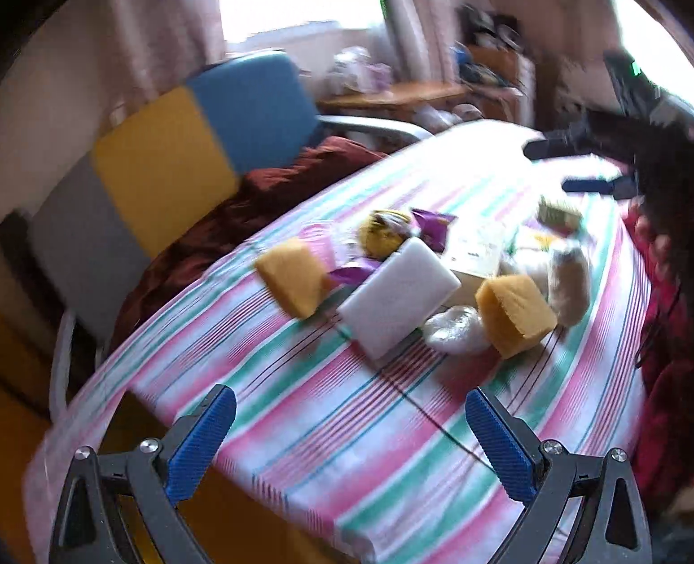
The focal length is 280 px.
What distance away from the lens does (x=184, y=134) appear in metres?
0.669

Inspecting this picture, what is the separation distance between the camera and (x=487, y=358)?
0.685 ft

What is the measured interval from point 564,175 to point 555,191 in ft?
0.305

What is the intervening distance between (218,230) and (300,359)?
0.581 m

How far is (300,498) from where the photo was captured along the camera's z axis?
0.534 feet

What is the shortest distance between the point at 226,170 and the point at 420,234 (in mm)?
742

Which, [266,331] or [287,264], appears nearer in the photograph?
[287,264]

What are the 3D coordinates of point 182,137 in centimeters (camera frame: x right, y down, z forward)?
(-51.1, -46.5, 66.7)

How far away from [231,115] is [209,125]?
0.080m

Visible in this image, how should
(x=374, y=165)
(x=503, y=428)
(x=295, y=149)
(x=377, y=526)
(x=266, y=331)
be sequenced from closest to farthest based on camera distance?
1. (x=503, y=428)
2. (x=377, y=526)
3. (x=266, y=331)
4. (x=374, y=165)
5. (x=295, y=149)

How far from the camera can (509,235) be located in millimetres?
308

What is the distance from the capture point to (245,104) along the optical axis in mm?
741

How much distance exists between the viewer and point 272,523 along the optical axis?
149 millimetres

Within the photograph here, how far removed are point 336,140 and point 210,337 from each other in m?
0.451

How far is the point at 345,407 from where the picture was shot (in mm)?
210

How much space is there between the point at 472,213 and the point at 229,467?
415 millimetres

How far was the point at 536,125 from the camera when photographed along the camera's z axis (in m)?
1.727

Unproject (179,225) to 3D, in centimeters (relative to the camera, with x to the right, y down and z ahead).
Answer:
(-53.4, -19.2, 75.4)

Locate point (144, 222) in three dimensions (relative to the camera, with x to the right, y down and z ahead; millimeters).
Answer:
(-633, -202, 682)

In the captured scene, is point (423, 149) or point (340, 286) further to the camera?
point (423, 149)

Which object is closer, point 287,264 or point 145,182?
point 287,264

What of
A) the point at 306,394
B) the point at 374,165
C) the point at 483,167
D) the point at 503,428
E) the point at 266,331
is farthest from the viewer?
the point at 374,165

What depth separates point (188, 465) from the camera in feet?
0.199
